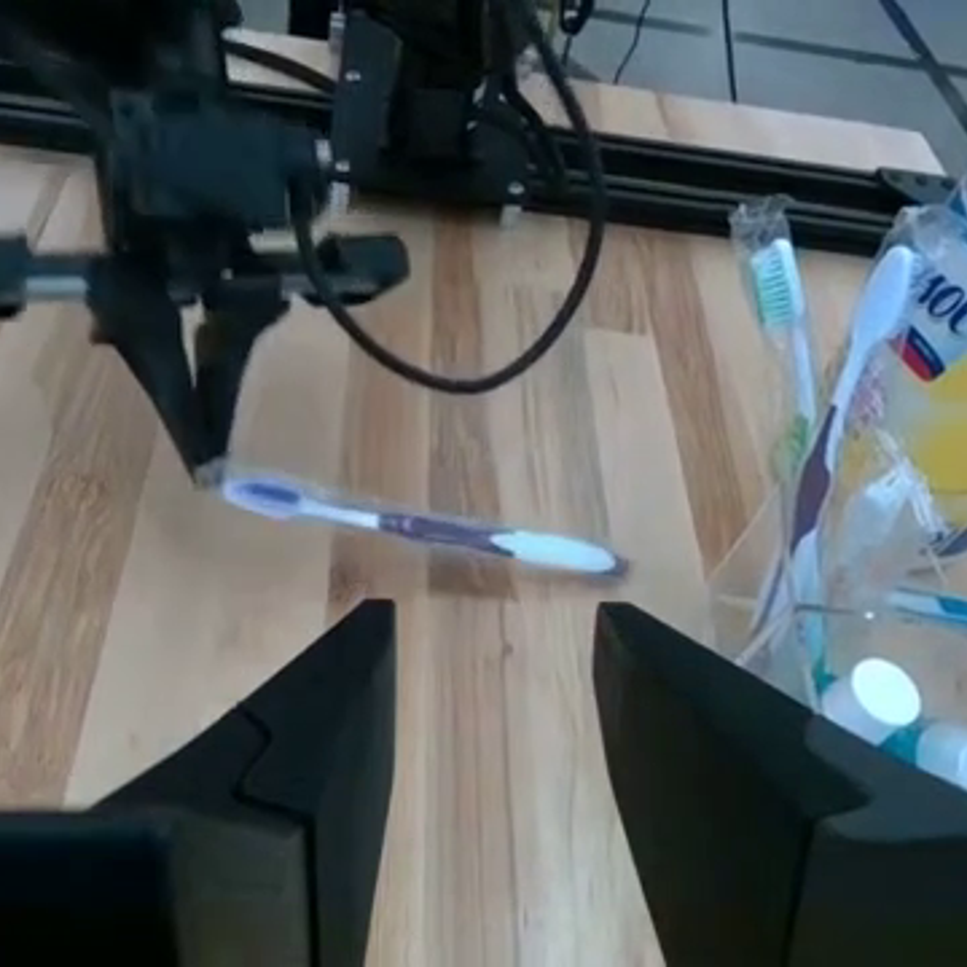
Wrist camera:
Input: From the camera's view, which side of the gripper, left or right, is the same side the white cap at pixel x=871, y=702 is on?
Output: Right
Input: Looking from the camera, on which side of the loose toothbrush at pixel x=415, y=525 would you find the white cap at pixel x=871, y=702, left or right?
Output: Right
Input: If you scatter-plot the objects' pixel coordinates on matplotlib's default y-up axes without inverting them, which of the loose toothbrush at pixel x=415, y=525 or the white cap at pixel x=871, y=702 is plotted lower?
Output: The loose toothbrush
Input: Moving straight at a fixed speed, which of the loose toothbrush at pixel x=415, y=525 or the white cap at pixel x=871, y=702 would take the camera fewer seconds to touch?
Output: The white cap
